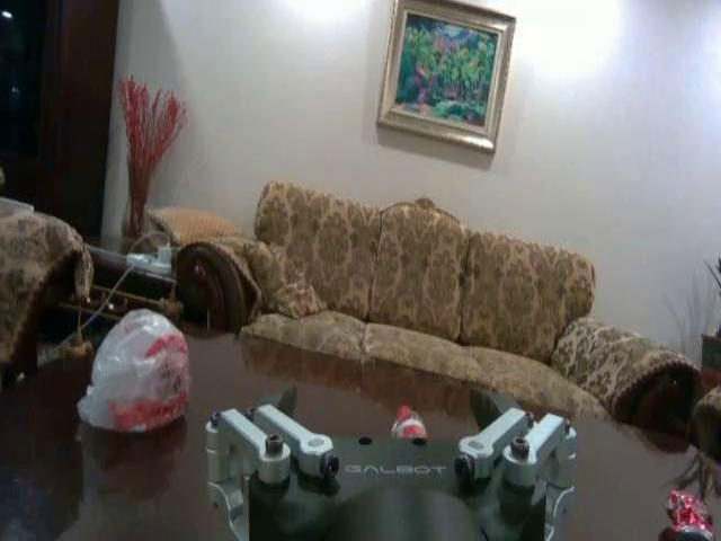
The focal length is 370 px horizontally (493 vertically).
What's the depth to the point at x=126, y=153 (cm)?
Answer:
244.1 cm
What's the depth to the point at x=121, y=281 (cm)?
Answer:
160.5 cm
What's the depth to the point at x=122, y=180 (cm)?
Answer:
245.0 cm
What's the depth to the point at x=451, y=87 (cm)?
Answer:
235.1 cm
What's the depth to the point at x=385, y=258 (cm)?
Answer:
212.1 cm
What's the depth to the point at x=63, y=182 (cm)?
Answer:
212.6 cm
